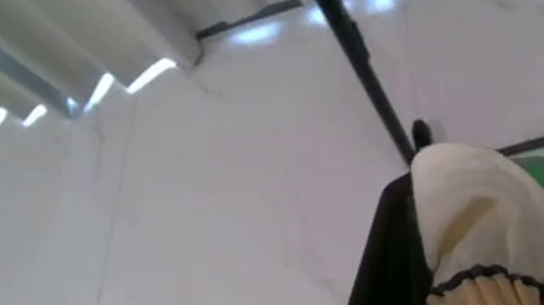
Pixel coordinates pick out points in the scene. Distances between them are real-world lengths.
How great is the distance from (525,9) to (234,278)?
0.91 meters

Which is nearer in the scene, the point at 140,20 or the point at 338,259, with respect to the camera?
the point at 338,259

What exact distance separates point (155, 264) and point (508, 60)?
0.94 metres

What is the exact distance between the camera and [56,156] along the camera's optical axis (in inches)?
69.97

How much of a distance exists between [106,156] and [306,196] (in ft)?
2.10

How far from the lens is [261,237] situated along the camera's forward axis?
4.302 feet

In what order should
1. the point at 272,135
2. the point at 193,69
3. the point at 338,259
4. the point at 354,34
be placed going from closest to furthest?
the point at 354,34 → the point at 338,259 → the point at 272,135 → the point at 193,69

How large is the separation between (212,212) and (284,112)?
0.30 m

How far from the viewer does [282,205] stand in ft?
4.37

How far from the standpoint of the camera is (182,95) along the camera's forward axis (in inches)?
66.05

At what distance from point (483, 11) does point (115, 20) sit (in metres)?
0.94

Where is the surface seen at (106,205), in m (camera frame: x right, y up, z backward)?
(-0.413, -0.141, -1.586)

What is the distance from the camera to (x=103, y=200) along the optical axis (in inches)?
63.16

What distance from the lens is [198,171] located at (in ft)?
4.94

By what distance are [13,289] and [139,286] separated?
1.289 feet

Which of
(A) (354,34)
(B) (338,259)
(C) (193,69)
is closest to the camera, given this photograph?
(A) (354,34)

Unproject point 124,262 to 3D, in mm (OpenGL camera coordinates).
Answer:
(-344, -269, -1460)

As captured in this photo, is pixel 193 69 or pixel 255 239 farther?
pixel 193 69

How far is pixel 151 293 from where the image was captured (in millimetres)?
1372

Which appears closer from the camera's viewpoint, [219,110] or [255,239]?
[255,239]

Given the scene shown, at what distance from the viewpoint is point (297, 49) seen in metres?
1.58

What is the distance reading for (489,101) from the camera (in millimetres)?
1221

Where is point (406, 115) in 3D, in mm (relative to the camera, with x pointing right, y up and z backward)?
(308, 83, -1298)
